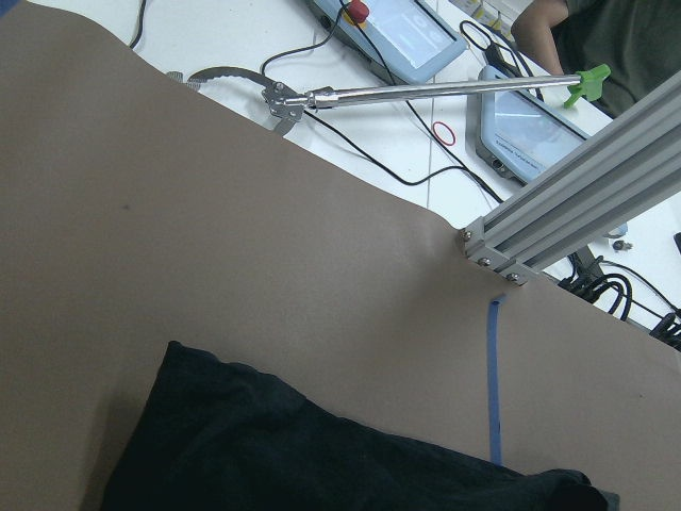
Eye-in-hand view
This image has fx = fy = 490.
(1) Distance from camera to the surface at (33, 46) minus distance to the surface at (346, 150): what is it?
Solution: Around -28.0 cm.
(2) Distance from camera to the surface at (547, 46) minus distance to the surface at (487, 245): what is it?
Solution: Around 85.6 cm.
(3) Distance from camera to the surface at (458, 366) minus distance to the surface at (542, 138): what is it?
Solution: Around -44.9 cm.
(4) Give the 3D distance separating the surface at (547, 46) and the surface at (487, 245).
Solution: Around 108.6 cm.
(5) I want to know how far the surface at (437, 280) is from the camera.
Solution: Around 39.0 cm.
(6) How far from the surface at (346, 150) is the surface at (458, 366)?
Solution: Around 31.6 cm.
